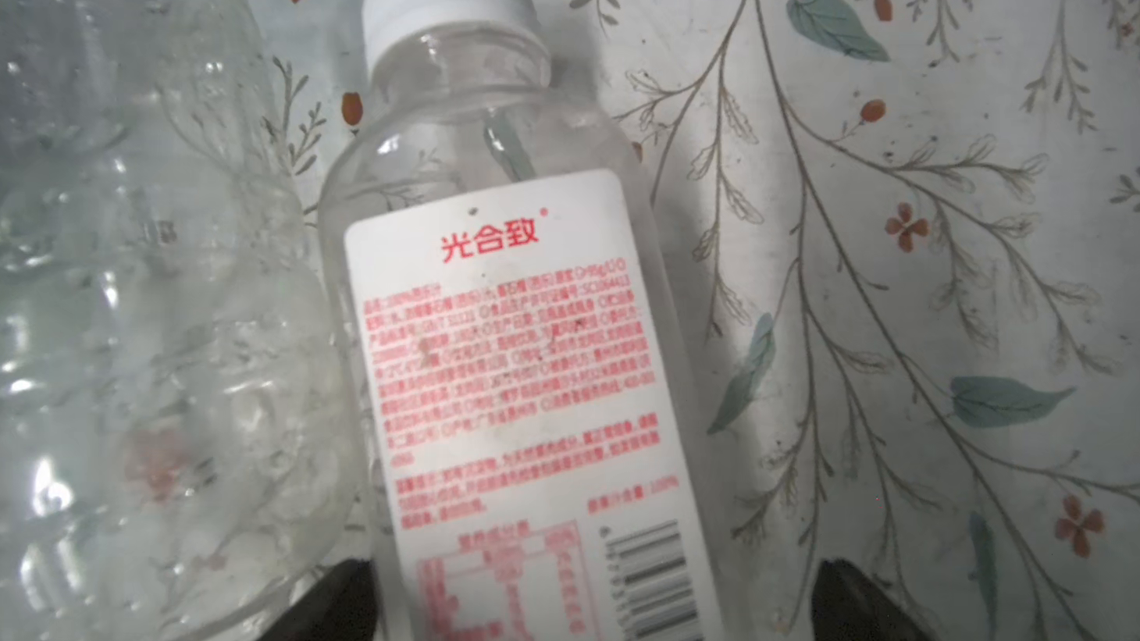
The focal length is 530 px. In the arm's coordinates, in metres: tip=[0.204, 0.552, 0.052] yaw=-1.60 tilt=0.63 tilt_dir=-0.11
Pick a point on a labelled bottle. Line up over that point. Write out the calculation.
Labelled bottle: pixel (524, 401)
Spot straight below the gripper: (591, 589)
Offset right in the picture ≈ -0.012 m
Offset up in the picture ≈ 0.032 m
Picture right, in the arm's axes = (cos(yaw), sin(yaw)) = (cos(-1.60), sin(-1.60)) = (-0.029, -1.000)
Picture up, in the arm's axes = (-sin(yaw), cos(yaw)) = (1.000, -0.029)
Move = offset right · picture right + offset up · picture up = -0.012 · (-0.029, -1.000) + 0.032 · (1.000, -0.029) = (0.032, 0.011) m
Goal = tip + move = (0.204, 0.552) + (0.032, 0.011) = (0.236, 0.563) m
Length of the move = √(0.032² + 0.011²) = 0.034 m
Already lined up (within 0.02 m)? 0.034 ≥ 0.02, so no
